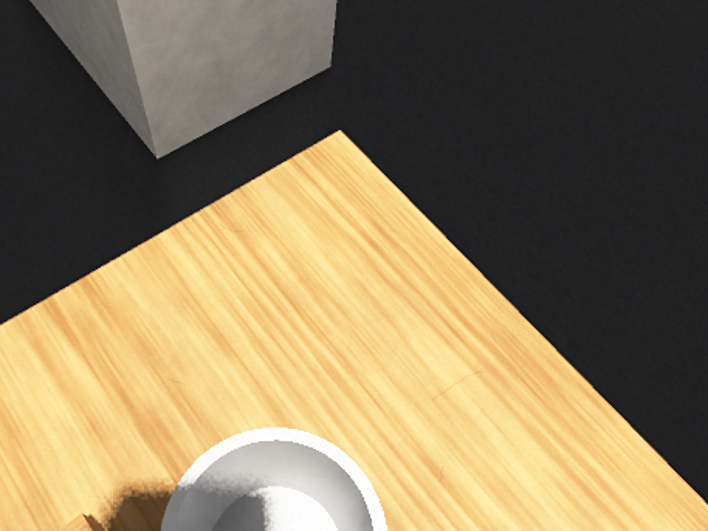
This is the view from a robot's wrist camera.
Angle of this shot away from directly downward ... 30 degrees
